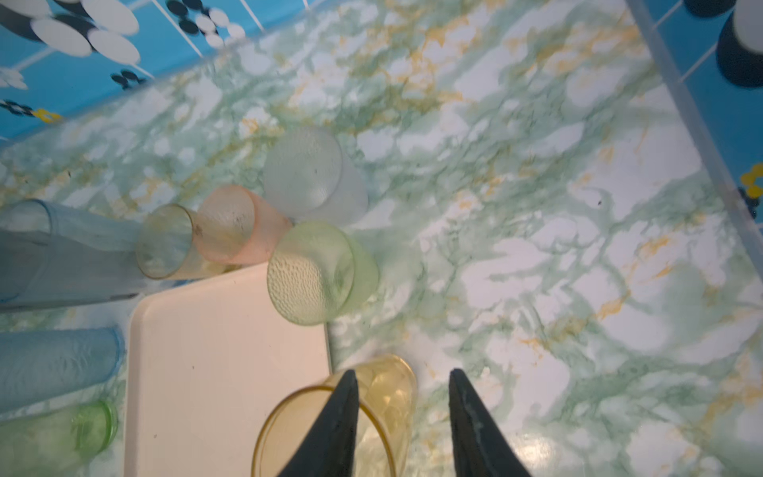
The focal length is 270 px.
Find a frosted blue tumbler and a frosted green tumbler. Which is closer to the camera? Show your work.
Frosted blue tumbler: at (93, 262), depth ≈ 24.8 cm
Frosted green tumbler: at (322, 269), depth ≈ 20.7 cm
Compare the depths: 20.7 < 24.8
Closer to the camera: frosted green tumbler
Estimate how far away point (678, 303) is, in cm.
23.4
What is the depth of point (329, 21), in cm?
38.4
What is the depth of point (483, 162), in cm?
29.6
